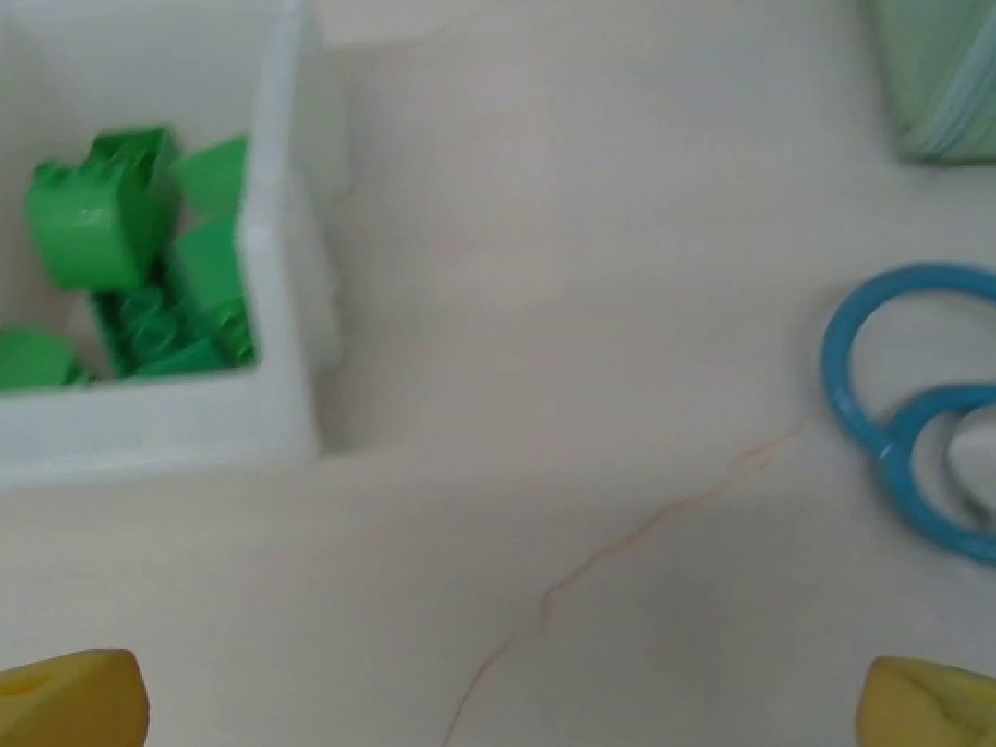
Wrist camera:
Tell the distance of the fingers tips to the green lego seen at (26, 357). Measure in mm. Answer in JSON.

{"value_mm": 206}

